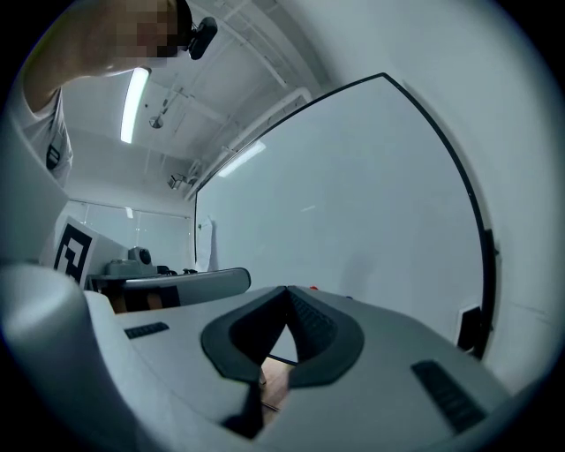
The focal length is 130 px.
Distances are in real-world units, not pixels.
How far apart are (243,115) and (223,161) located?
89.8 cm

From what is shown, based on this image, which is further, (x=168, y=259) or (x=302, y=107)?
(x=168, y=259)

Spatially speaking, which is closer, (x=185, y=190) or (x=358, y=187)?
(x=358, y=187)

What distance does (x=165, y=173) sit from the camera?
7.935ft

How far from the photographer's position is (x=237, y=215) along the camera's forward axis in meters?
0.547

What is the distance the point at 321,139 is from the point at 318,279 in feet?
1.344

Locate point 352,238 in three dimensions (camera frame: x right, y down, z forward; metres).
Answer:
(0.162, 0.036, 0.298)

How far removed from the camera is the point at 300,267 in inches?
14.40

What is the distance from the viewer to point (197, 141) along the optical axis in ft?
7.223

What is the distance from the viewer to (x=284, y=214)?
41.3cm

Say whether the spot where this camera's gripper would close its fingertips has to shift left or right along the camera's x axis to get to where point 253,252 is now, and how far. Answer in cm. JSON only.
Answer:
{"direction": "left", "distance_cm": 10.5}

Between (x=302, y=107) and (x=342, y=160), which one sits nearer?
(x=342, y=160)

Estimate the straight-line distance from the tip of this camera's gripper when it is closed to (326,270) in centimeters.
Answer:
25.5

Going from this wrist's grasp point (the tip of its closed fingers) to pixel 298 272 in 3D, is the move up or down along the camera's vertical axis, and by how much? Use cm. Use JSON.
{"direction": "down", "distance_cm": 8.6}

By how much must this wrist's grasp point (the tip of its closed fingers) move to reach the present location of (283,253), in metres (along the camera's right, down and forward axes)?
(0.004, 0.038, 0.294)

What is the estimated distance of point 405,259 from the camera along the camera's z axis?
0.227m

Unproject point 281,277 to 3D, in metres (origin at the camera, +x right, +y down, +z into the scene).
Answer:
(-0.011, 0.167, 0.397)

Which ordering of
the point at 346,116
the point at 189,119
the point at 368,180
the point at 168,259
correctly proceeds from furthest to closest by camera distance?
the point at 168,259 → the point at 189,119 → the point at 346,116 → the point at 368,180

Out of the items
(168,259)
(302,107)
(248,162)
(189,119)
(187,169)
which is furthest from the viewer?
(187,169)

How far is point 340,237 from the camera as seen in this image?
1.033ft

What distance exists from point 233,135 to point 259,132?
927 millimetres

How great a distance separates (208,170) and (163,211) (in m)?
1.605

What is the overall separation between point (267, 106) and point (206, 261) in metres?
2.459

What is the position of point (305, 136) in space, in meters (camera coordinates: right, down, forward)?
(0.071, -0.294, 0.398)

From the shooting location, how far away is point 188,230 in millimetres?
2840

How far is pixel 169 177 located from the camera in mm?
2519

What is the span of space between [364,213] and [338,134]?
245 mm
